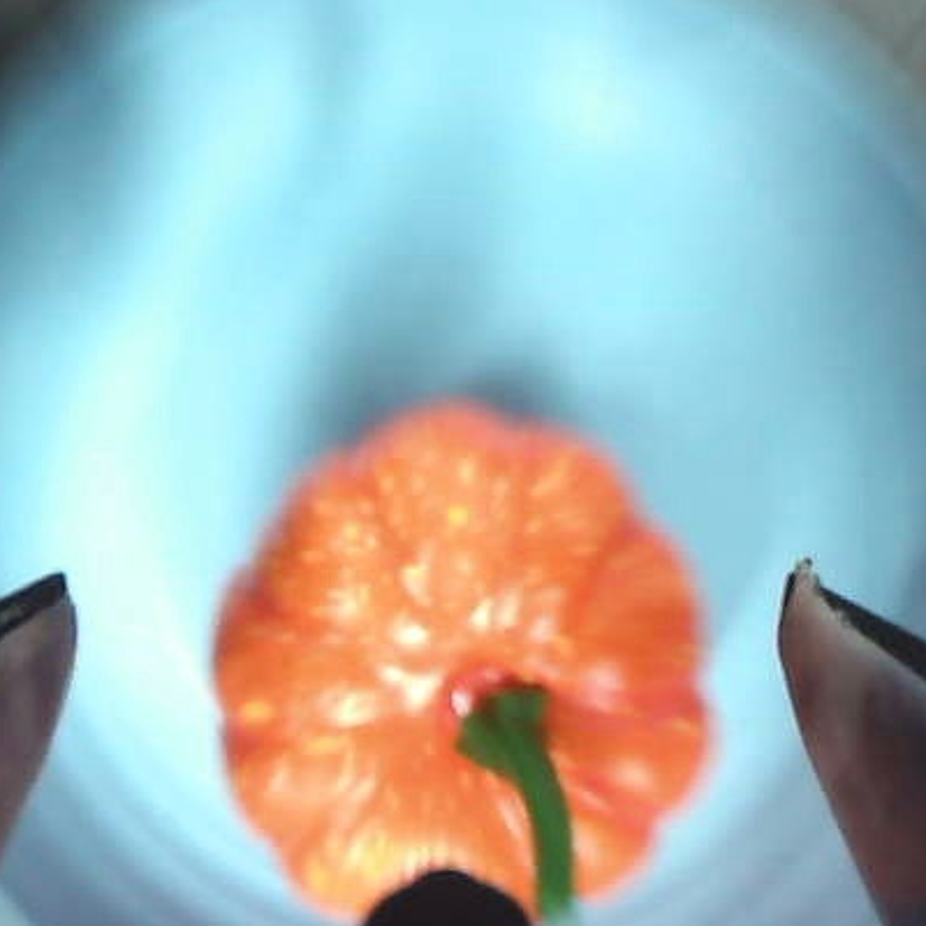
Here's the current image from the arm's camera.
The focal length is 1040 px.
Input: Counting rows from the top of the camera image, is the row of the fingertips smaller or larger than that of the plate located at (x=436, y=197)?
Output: larger
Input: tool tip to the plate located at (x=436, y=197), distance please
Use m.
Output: 0.096 metres
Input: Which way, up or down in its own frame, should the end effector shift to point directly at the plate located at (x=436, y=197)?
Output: up
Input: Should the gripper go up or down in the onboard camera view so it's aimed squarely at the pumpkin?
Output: down
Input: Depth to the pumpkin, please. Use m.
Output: 0.145 metres
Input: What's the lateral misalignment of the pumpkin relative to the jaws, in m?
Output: 0.005 metres to the right
